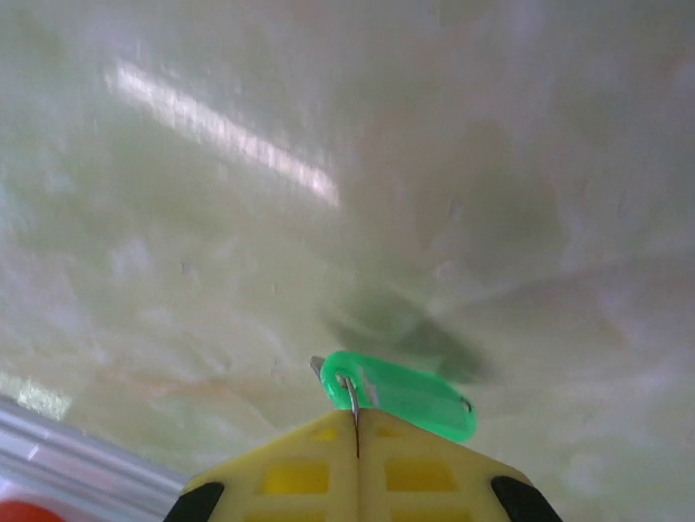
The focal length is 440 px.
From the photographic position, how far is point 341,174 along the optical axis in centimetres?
9.7

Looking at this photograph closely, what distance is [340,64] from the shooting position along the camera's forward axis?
84mm

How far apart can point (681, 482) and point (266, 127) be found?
16.6cm

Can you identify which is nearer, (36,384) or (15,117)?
(15,117)

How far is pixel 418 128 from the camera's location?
88 mm

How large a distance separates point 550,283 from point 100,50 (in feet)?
0.371

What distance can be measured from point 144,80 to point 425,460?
0.093m

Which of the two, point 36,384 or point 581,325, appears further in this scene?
point 36,384

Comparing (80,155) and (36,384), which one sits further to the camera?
(36,384)

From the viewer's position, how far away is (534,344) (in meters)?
0.116

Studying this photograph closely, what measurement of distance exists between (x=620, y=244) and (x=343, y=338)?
74mm

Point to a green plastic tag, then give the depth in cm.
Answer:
[407,394], 12.4 cm

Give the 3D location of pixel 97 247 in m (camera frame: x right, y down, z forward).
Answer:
(-0.071, -0.004, 0.123)

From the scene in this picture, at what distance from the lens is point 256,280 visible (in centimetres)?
12.0

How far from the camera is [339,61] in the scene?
8.4 centimetres

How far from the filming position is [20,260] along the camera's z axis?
131 millimetres

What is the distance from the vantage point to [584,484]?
0.484ft

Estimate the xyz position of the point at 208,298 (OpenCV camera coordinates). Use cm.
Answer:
(-4.1, 1.1, 12.7)
